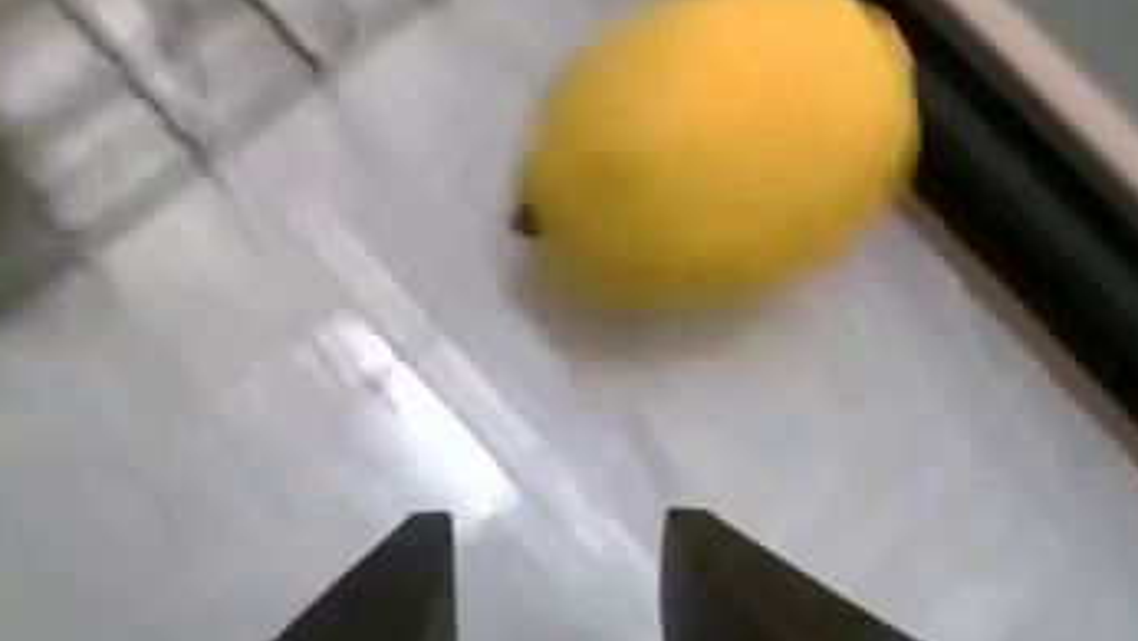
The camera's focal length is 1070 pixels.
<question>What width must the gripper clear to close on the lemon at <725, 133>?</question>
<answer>7.2 centimetres.</answer>
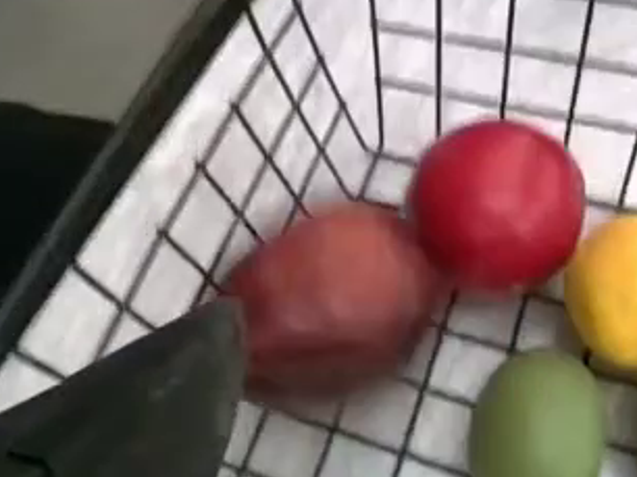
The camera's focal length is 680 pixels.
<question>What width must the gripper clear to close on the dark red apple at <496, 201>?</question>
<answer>6.3 centimetres.</answer>
